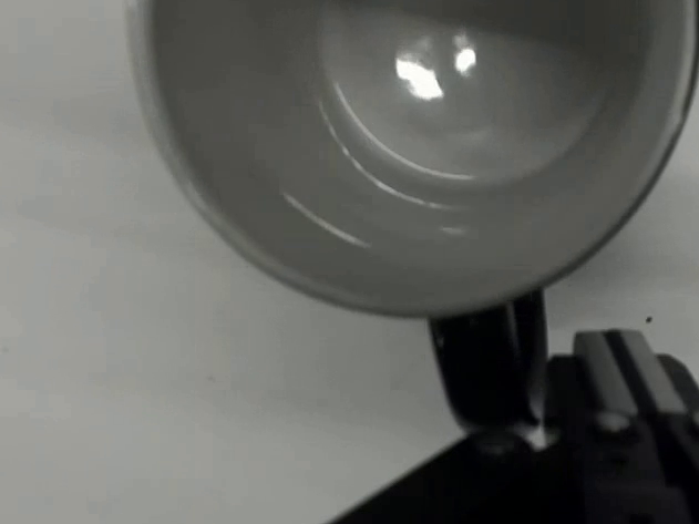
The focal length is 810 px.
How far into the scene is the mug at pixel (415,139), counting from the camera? Approximately 21 cm.
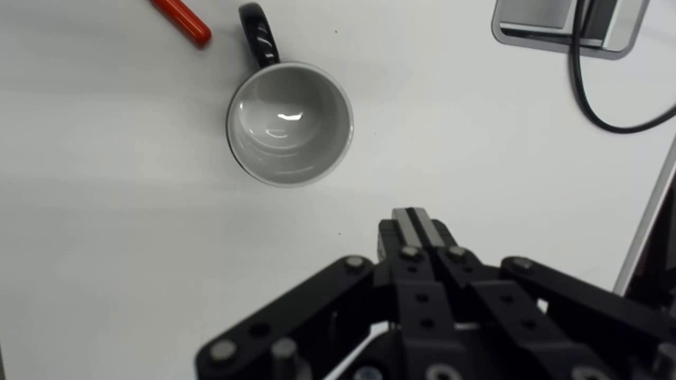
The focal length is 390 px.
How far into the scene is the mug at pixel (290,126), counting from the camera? Approximately 34 cm.
